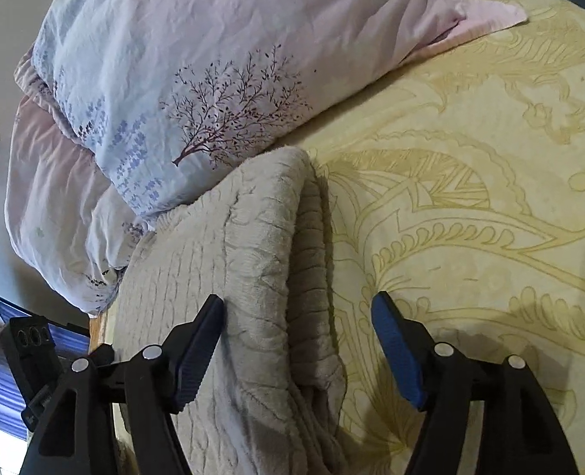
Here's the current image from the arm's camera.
Input: The floral pillow @ column 194, row 58 from pixel column 498, row 273, distance, in metres?
Output: 0.221 m
Input: Which is farther away in this picture, the floral pillow @ column 194, row 58 or pixel column 129, row 219?
Output: pixel column 129, row 219
Input: Of pixel column 334, row 110 and pixel column 498, row 273, which one is farther from the camera?
Output: pixel column 334, row 110
Input: Report the point-to-point distance between the yellow patterned bedspread @ column 494, row 173 and pixel column 177, row 56. In metres, please.
Output: 0.214 m
Input: Checking: how far is pixel column 334, row 110 from pixel column 227, row 353, in metres?
Output: 0.187 m
Input: From where this photo was taken, how far away is the yellow patterned bedspread @ column 494, row 173, in metres?
Output: 0.100 m
Input: If I'm looking through this camera, how far away is pixel column 127, row 100, in metres?
Output: 0.178 m
